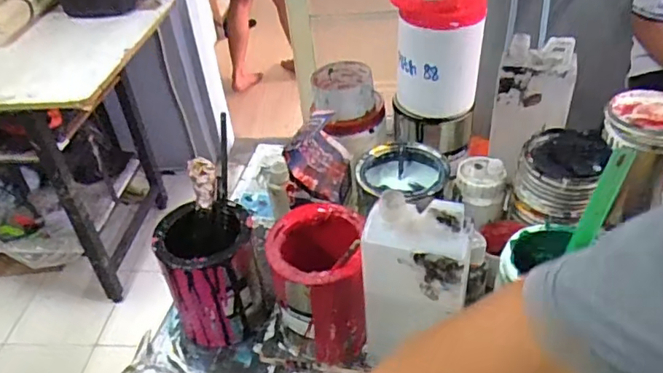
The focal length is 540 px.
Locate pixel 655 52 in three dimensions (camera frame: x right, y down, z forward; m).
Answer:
(0.949, -0.394, 1.596)

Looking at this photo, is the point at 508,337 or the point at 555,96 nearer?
the point at 508,337

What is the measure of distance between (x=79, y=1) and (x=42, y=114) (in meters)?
0.526

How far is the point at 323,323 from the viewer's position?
1.858 ft

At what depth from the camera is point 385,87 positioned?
2073 mm

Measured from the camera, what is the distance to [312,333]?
57.7 centimetres

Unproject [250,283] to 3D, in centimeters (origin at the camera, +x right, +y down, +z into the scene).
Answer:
(-9.3, 11.1, 62.5)

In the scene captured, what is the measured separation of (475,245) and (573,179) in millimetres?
146

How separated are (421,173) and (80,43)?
1.379m

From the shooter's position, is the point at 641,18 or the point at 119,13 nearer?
the point at 641,18

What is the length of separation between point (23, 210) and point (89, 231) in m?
0.373

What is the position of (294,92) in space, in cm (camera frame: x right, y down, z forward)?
(-17.8, -45.2, 262.9)

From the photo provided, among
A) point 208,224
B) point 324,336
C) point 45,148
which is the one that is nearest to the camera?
point 324,336

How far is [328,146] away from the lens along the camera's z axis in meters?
0.679

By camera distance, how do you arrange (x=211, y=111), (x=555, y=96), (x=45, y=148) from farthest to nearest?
(x=211, y=111) > (x=45, y=148) > (x=555, y=96)

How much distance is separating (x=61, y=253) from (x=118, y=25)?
71.6 centimetres

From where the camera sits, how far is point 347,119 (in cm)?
71.1

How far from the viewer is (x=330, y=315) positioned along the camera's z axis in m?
0.560

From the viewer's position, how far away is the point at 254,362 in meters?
0.635

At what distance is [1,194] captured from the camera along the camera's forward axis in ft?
5.897

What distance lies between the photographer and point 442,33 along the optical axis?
63.0 cm

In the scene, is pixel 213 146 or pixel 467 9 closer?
pixel 467 9

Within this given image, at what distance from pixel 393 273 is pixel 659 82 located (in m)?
1.469
